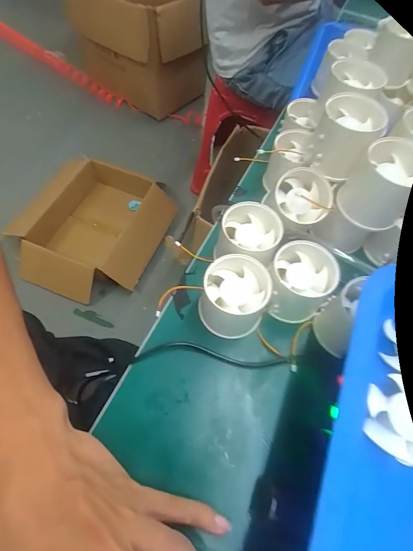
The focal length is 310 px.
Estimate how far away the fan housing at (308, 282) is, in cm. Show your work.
Opposite edges: (302, 240), (302, 323)
Actual span ≈ 7.0 cm
Span in pixels = 323 - 240 = 83 px
Depth = focal length × actual span / span in pixels = 310 × 7.0 / 83 = 26.1 cm
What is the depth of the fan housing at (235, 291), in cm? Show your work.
Opposite edges: (235, 254), (235, 339)
Actual span ≈ 7.1 cm
Span in pixels = 339 - 254 = 85 px
Depth = focal length × actual span / span in pixels = 310 × 7.1 / 85 = 25.9 cm
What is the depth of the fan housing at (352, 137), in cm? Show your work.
Opposite edges: (364, 95), (329, 180)
Actual span ≈ 8.3 cm
Span in pixels = √((364 - 329)² + (180 - 95)²) = 92 px
Depth = focal length × actual span / span in pixels = 310 × 8.3 / 92 = 28.0 cm
